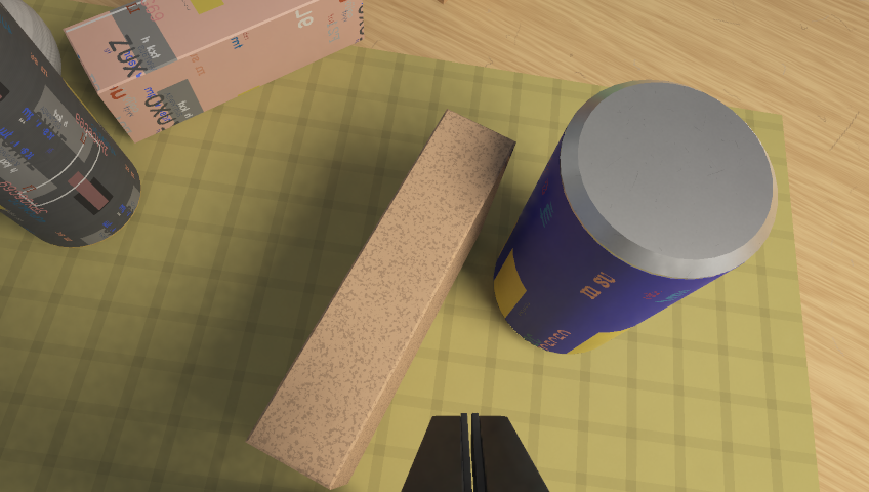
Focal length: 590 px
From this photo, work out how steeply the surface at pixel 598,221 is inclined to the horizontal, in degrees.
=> 44
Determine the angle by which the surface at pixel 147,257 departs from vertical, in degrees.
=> 90
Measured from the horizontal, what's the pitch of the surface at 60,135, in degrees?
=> 90
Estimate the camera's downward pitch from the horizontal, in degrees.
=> 69
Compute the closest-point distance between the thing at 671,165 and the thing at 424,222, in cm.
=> 1.3
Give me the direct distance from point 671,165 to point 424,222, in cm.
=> 7.8
